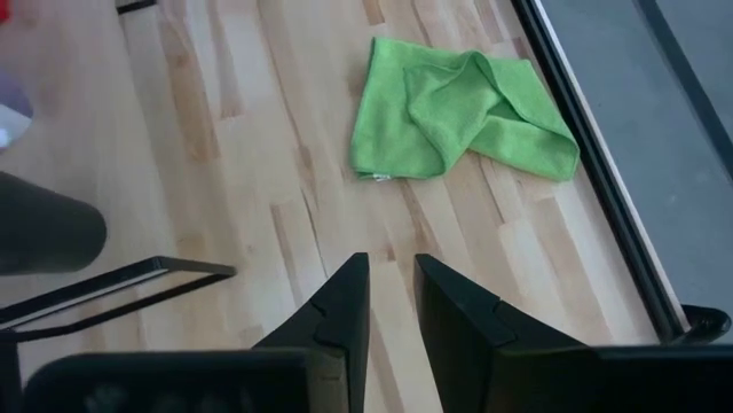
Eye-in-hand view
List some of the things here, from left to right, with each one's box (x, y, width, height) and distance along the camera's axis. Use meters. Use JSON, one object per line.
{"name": "dark gray cylinder", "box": [0, 172, 107, 103], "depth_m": 0.243}
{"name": "green cloth", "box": [350, 38, 230, 142], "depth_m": 0.476}
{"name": "black metal bracket", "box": [512, 0, 173, 343], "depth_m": 0.455}

